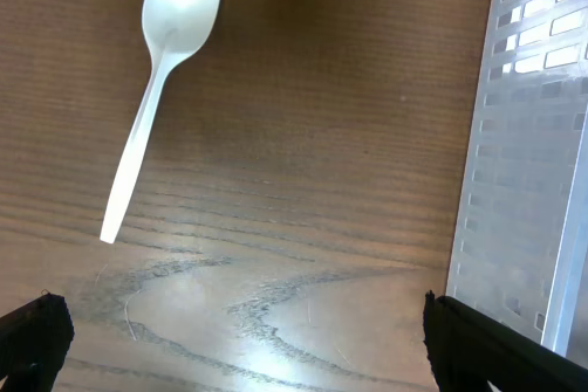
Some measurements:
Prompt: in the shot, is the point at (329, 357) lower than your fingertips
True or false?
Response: true

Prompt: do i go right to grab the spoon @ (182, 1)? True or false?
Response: false

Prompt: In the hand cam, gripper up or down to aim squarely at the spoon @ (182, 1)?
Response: up

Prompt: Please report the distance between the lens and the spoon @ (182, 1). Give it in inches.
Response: about 7.8 in

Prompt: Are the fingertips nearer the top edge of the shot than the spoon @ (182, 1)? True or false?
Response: false

